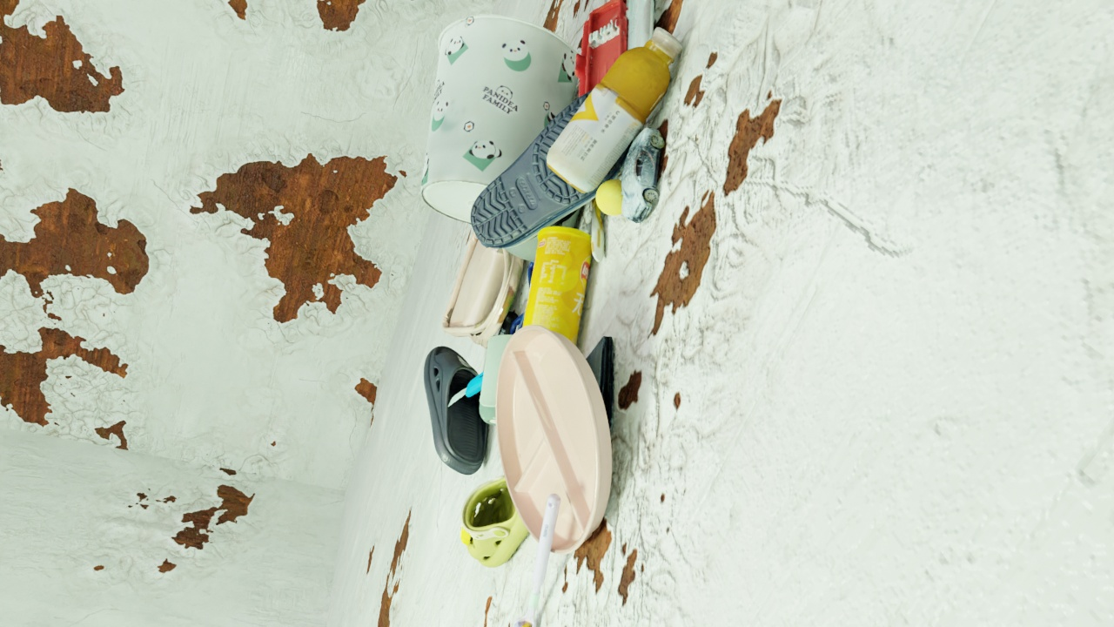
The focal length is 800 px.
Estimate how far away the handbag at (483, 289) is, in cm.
126.4
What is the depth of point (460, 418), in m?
1.25
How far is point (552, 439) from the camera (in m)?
0.79
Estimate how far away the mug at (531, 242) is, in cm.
110.1
